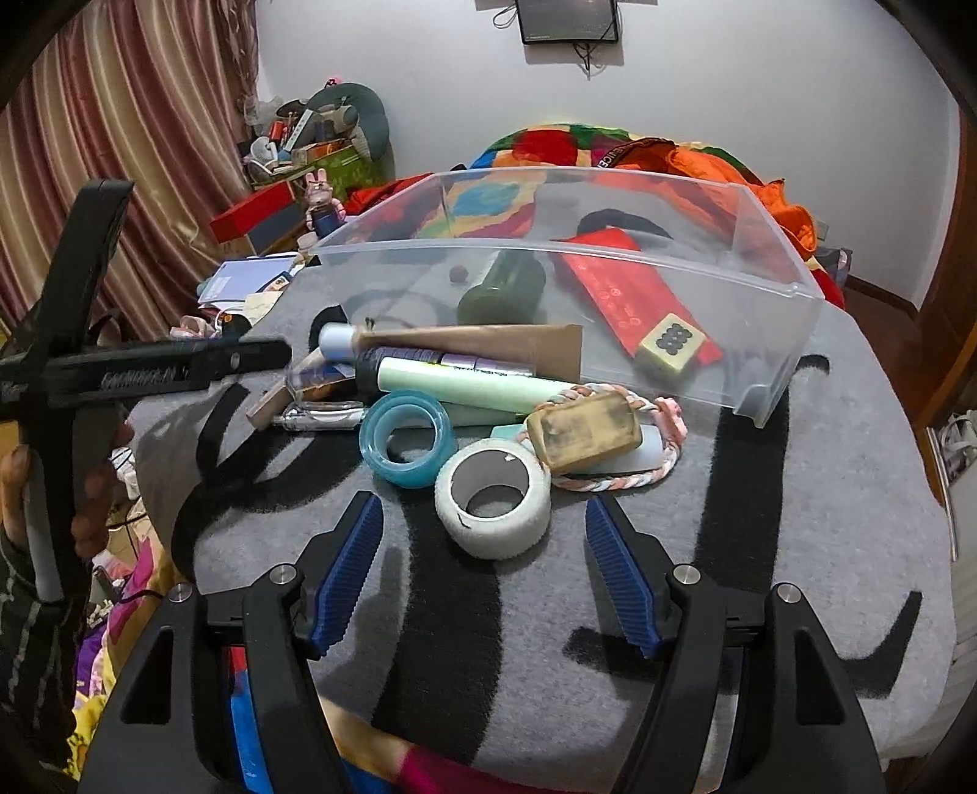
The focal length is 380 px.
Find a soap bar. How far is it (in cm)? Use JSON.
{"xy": [578, 433], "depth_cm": 13.2}
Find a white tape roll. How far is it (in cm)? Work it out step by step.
Position in the image: (490, 462)
Edge pixels: (492, 438), (492, 559)
Size in pixels = 559 − 438 = 121 px
Physical size ≈ 4.2 cm
Distance from the camera = focal length × physical size ÷ size in pixels = 380 × 4.2 ÷ 121 = 13.2 cm
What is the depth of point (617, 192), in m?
0.235
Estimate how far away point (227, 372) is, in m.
0.153
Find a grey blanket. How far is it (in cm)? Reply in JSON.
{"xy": [507, 668], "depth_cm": 9.9}
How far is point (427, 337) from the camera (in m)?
0.180
